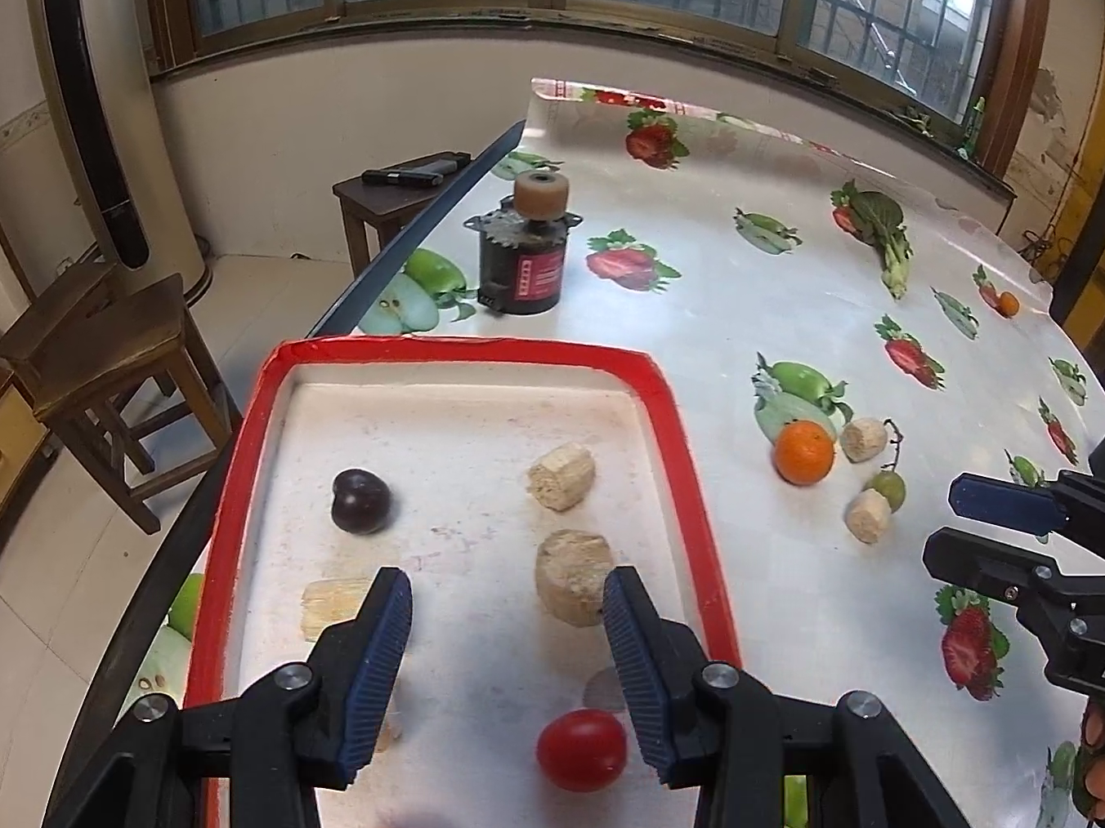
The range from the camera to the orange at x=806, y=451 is 23.6 cm.
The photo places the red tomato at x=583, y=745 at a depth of 14.9 cm.
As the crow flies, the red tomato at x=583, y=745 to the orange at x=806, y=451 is 18.9 cm.
